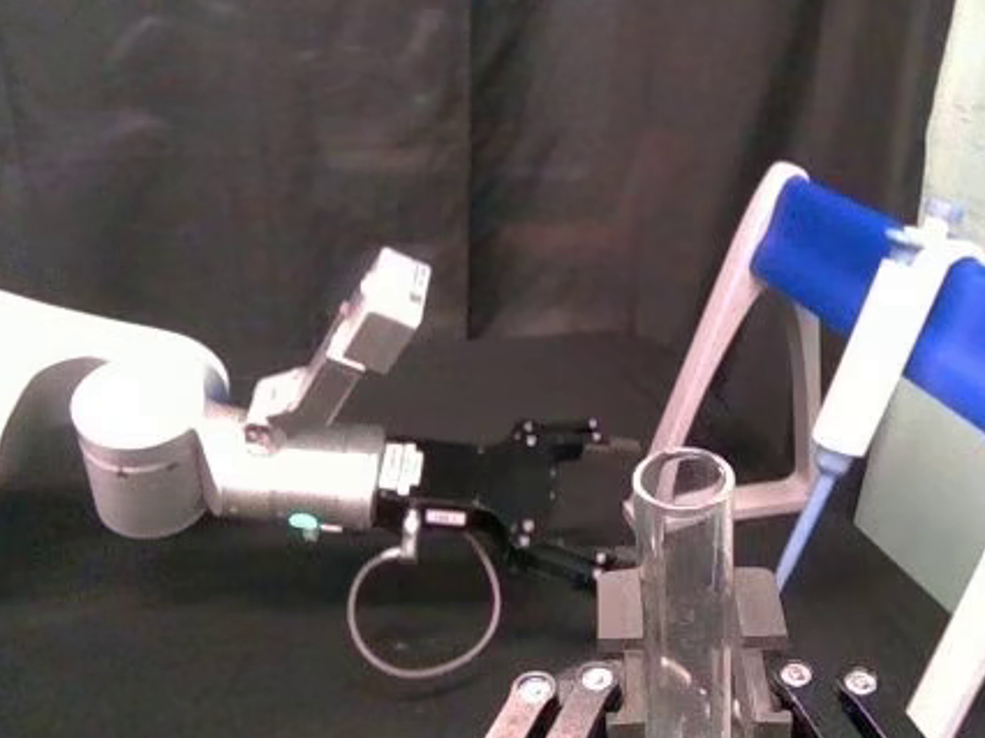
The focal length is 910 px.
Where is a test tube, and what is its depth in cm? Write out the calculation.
Location: (683, 484)
Opposite edges: (643, 617), (733, 615)
Apparent span = √((733 - 643)² + (617 - 615)²) = 90 px
Physical span ≈ 1.4 cm
Distance from the camera = focal length · physical span / apparent span = 910 · 1.4 / 90 = 14.2 cm
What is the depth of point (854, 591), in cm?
63.8
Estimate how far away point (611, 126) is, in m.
0.92
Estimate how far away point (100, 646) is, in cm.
50.9
